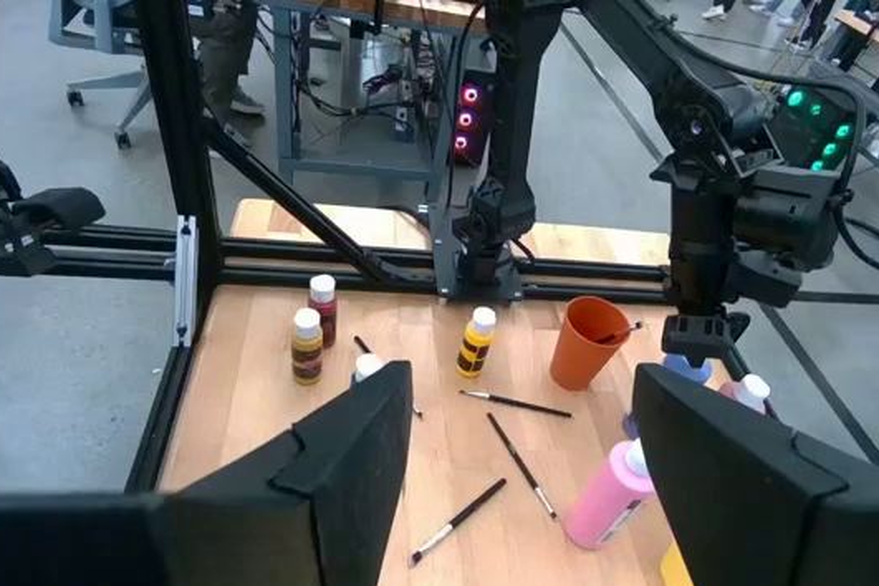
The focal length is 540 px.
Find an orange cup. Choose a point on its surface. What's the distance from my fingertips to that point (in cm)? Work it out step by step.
Where the fingertips would meet: pixel (531, 385), depth ≈ 10.9 cm
Orange cup: pixel (593, 320), depth ≈ 68.4 cm
Forward = object depth - fingertip depth = 68.4 - 10.9 = 57.5 cm
Right of the fingertips ≈ 13.4 cm
Down from the fingertips ≈ 1.5 cm
Distance = sqrt(forward^2 + right^2 + down^2) = sqrt(57.5^2 + 13.4^2 + 1.5^2) = 59.1 cm
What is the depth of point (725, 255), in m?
0.481
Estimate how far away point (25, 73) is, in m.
2.437
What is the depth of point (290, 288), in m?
0.724
